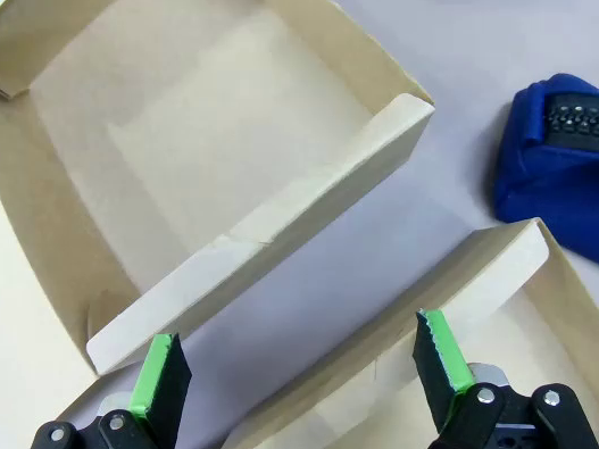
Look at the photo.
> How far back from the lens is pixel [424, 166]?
About 23.7 centimetres from the camera.
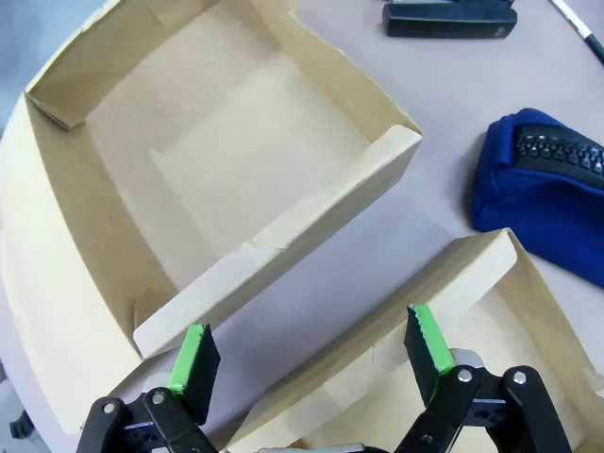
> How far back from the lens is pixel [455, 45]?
About 23.8 centimetres from the camera.
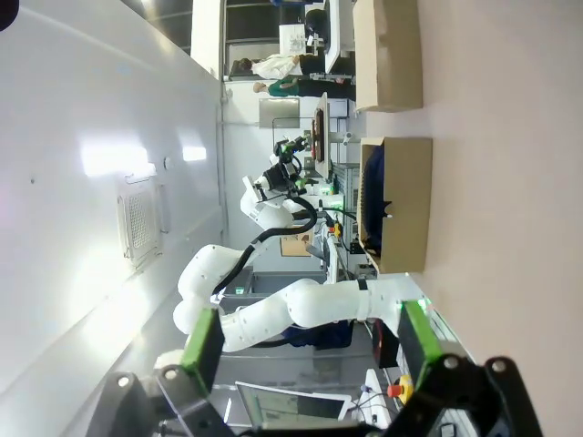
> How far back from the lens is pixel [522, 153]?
About 27.6 centimetres from the camera.
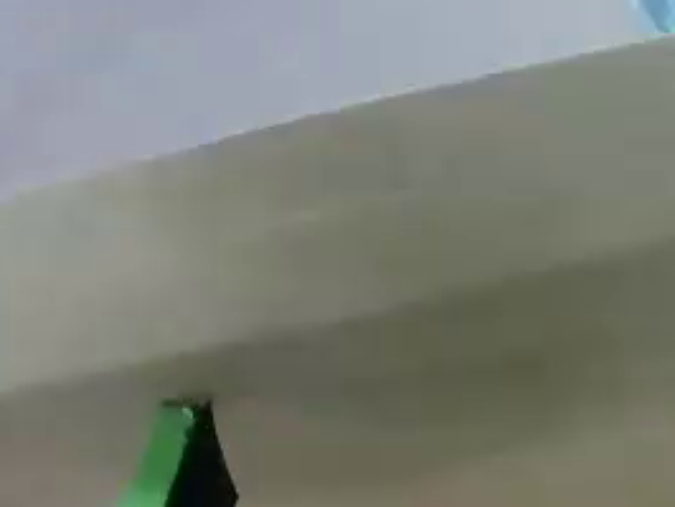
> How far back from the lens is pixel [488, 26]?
About 58.8 centimetres from the camera.
